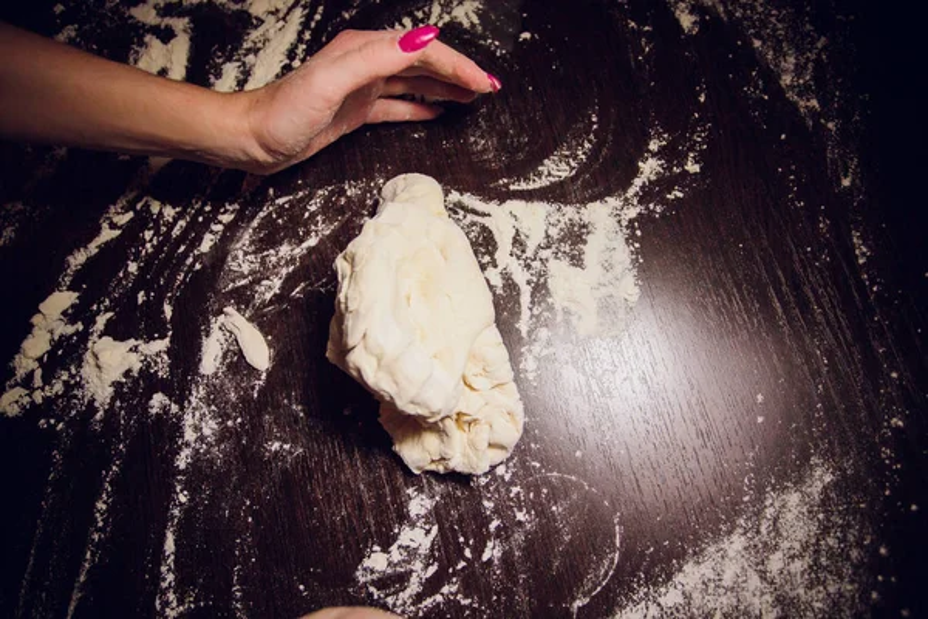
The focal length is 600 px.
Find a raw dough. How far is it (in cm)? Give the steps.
Pixel: (424, 336)
Endpoints: (384, 188), (467, 472)
Apparent span = √((467 − 384)² + (472 − 188)²) = 296 px
Real span ≈ 20.0 cm
Depth = focal length × real span / apparent span = 600 × 20.0 / 296 = 40.5 cm
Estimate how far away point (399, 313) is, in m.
0.382
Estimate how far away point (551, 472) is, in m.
0.461
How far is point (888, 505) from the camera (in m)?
0.455
